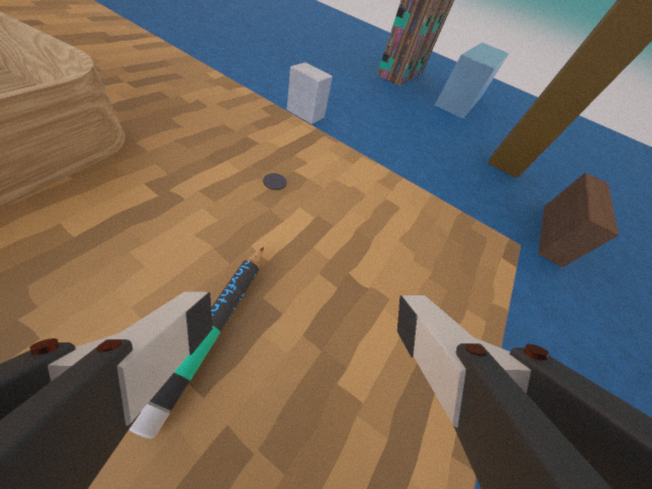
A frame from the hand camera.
(1) What's the spacing between the jaw tips and the surface at 31,100, in mm?
Solution: The surface at 31,100 is 192 millimeters away.
(2) Say how the jaws should travel, in their own frame, to arrive at the marker. I need it in mm.
Solution: Approximately 53 millimeters left, 29 millimeters down and 4 millimeters forward.
(3) How much distance separates the camera from the coin, in mm?
Solution: Looks like 211 millimeters.
(4) Say how the jaws should travel, in their own frame, to arrive at the surface at 20,116. I need it in mm.
Solution: 159 millimeters left, 89 millimeters up and 58 millimeters forward to get there.
(5) How far apart are the fingertips and the surface at 213,307, in mm?
Solution: Around 57 millimeters, I'd say.
(6) gripper to the coin: go left or go right?
Solution: Left, I think.
(7) In the picture from the camera on the wrist, what's the up/down difference between the coin and the gripper's direction line, in mm?
Solution: Shift 57 millimeters up to line up.
